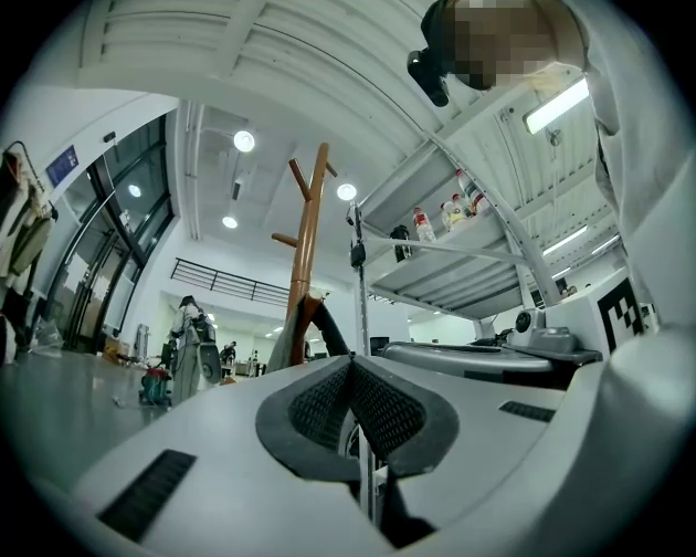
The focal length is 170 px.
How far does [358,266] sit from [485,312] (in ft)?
5.27

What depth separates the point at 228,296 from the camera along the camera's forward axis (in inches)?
182.43

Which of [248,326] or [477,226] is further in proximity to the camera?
[248,326]

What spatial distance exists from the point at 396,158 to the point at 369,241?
1.38 m

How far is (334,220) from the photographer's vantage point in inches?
191.72

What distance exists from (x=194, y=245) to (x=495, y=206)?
22.902 feet

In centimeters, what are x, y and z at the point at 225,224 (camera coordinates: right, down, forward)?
(-409.8, -178.4, 473.8)

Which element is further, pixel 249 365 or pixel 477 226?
pixel 249 365

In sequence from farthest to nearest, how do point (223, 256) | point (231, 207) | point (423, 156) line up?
point (223, 256) → point (231, 207) → point (423, 156)

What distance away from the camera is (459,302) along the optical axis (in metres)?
1.12

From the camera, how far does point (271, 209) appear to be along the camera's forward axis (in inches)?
178.66

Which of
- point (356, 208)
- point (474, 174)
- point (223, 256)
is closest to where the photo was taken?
point (474, 174)

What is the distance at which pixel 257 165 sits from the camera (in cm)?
330.2

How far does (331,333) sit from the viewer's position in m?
0.18

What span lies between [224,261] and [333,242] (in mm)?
3821

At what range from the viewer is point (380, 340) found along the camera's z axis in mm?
2273

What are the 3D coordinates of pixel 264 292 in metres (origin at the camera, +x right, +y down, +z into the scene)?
(-2.896, 0.487, 5.452)

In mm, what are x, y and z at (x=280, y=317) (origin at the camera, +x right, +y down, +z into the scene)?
(-2323, 1348, 5419)

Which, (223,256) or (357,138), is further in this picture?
(223,256)

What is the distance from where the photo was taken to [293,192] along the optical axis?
13.547ft

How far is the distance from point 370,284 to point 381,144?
150.4 centimetres

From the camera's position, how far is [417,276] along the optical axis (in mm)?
724

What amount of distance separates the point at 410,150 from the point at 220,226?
6021 mm
